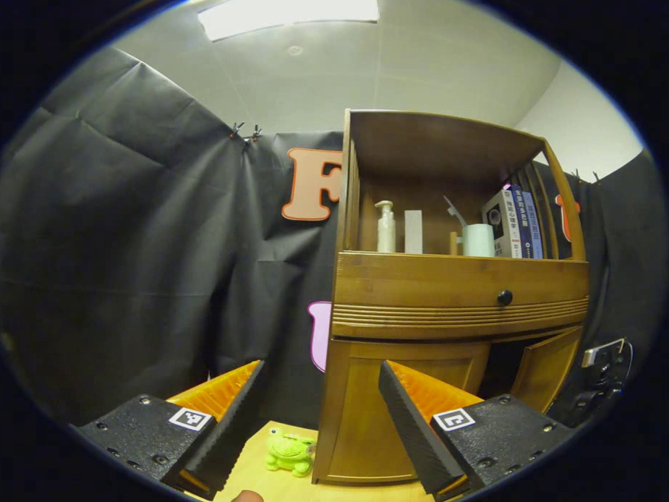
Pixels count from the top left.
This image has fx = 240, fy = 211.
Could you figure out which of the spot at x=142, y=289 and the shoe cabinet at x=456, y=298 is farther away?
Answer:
the spot at x=142, y=289
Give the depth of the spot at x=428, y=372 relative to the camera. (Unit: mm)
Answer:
297mm
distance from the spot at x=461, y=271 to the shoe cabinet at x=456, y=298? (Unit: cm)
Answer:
4.5cm
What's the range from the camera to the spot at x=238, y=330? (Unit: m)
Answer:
0.594m
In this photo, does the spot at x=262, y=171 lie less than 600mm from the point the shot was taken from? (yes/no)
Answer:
no
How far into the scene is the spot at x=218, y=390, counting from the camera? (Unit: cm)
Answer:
8.9cm
